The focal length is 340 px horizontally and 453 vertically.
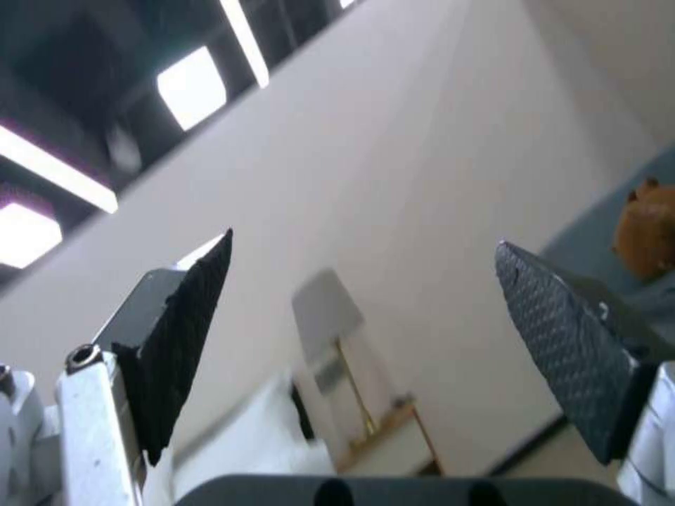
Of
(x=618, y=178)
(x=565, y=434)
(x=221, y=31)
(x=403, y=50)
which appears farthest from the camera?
(x=221, y=31)

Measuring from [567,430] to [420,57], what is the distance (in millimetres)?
1671

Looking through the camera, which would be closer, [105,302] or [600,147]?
[600,147]

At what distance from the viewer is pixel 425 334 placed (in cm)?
177.3

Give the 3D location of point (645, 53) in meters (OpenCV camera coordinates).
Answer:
(1.469, -0.721, 1.650)

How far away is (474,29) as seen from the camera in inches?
81.49

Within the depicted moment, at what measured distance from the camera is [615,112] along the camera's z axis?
1807 millimetres

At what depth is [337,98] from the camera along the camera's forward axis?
2.14 metres

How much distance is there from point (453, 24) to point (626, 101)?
38.10 inches

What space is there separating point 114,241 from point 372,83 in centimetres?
181.8

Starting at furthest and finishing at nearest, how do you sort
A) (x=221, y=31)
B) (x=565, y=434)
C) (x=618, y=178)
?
1. (x=221, y=31)
2. (x=618, y=178)
3. (x=565, y=434)

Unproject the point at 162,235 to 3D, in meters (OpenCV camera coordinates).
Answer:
(-1.107, -0.089, 2.182)

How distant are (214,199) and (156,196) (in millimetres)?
423

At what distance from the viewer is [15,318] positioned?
221.2cm

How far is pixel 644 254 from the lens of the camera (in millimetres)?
1248

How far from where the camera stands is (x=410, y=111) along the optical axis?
203.5cm

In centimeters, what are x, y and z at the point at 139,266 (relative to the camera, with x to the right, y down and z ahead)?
(-123.9, 5.7, 215.4)

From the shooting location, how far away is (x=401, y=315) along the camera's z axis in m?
1.81

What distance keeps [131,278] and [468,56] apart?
90.07 inches

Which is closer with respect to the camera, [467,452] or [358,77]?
[467,452]

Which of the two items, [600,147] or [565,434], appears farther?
[600,147]

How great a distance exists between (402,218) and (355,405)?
2.595 ft

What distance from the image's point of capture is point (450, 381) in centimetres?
170.5
